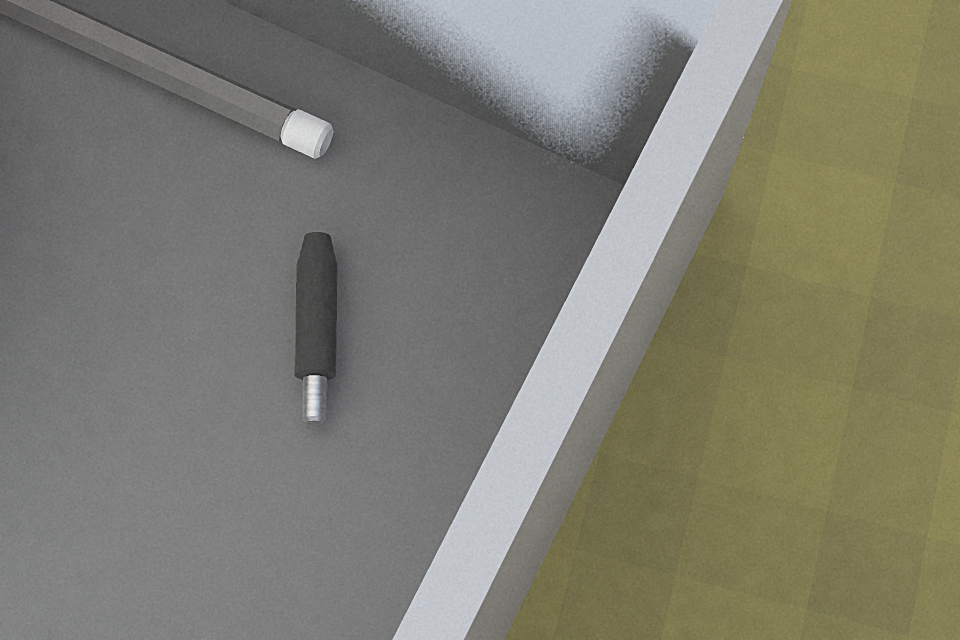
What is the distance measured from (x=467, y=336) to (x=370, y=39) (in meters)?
0.07

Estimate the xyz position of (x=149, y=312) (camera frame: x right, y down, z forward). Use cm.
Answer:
(-7.6, -0.2, 42.3)

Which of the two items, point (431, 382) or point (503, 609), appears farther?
point (431, 382)

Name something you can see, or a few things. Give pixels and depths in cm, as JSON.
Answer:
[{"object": "plug", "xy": [316, 323], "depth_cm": 41.3}]

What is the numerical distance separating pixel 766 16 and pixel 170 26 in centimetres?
17.9

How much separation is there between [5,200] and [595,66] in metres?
0.14

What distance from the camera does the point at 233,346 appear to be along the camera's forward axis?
42.1 centimetres

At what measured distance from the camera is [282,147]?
43.6 cm

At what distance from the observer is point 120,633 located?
0.40 meters

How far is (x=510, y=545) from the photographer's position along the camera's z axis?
0.948ft

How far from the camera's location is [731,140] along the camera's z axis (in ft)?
1.20

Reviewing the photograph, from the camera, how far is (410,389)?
1.372 feet

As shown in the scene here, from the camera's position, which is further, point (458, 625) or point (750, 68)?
point (750, 68)

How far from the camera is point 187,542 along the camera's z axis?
1.335 feet

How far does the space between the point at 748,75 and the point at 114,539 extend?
17.8cm

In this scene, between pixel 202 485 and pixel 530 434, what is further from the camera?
pixel 202 485

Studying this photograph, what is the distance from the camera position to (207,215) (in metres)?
0.43

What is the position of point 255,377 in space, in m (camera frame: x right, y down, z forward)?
(-0.051, 0.013, 0.419)
